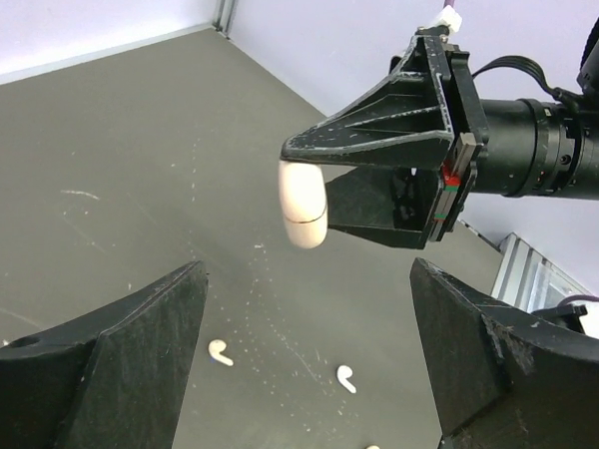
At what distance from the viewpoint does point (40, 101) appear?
1.705ft

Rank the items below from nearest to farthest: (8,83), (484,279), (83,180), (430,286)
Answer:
1. (430,286)
2. (83,180)
3. (8,83)
4. (484,279)

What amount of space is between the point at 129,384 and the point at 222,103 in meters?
0.62

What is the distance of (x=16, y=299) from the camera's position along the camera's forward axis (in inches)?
14.72

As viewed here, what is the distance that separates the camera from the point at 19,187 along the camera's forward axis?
439 mm

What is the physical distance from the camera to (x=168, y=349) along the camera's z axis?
0.365ft

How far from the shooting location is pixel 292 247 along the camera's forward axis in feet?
1.74

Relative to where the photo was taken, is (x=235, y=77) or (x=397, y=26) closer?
(x=397, y=26)

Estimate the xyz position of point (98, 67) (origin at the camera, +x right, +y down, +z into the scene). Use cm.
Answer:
(-31.1, -24.3, 59.8)

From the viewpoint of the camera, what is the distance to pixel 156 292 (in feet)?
0.36

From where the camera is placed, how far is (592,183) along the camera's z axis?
0.21 m

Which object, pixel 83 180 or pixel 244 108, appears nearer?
pixel 83 180

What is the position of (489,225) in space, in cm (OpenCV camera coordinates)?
(37.2, 0.3, 75.4)

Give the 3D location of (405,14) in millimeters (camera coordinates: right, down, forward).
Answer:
(175, -346, 631)

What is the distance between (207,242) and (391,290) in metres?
0.26

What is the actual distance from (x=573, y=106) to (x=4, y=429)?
270mm

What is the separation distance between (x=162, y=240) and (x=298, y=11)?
52.6 centimetres

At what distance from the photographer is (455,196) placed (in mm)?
208

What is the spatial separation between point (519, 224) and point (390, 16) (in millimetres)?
443

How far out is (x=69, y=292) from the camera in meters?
0.40

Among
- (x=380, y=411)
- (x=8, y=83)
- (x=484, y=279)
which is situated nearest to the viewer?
(x=380, y=411)

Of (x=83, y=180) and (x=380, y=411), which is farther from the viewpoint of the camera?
(x=83, y=180)

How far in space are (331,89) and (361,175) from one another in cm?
57.8
